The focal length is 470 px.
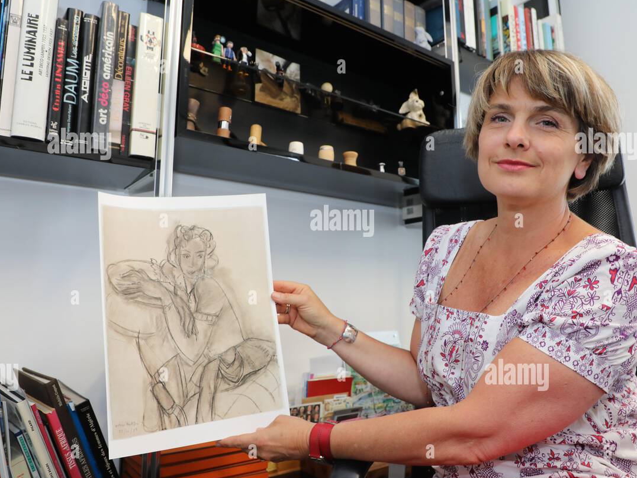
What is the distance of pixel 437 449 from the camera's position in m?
0.72

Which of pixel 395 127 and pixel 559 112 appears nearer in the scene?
pixel 559 112

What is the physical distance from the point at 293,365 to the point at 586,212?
101 cm

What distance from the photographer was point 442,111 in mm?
1760

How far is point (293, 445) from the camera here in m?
0.79

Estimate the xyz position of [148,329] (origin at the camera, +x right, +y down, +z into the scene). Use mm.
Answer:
(-294, 158, 833)

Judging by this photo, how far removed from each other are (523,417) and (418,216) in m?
1.19

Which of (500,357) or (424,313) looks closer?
(500,357)

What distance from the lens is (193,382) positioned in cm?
84

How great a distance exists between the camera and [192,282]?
91cm

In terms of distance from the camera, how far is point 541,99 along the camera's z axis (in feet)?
2.89

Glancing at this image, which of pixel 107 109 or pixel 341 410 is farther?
pixel 341 410

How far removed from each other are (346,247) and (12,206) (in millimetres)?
1044

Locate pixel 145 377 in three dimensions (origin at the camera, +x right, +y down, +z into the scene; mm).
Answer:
(-291, 234, 809)

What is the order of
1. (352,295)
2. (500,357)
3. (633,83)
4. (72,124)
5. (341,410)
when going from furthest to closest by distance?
(633,83), (352,295), (341,410), (72,124), (500,357)

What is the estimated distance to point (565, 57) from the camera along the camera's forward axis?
89 centimetres

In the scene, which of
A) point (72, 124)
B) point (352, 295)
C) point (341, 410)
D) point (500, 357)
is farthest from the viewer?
point (352, 295)

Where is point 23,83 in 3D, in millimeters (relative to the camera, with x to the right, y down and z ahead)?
(-625, -331, 1045)

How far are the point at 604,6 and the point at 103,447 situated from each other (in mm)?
2876

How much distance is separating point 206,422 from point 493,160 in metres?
0.73

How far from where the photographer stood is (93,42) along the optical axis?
1.14 m

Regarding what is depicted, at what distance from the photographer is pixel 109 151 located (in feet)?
3.71

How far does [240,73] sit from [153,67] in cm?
33
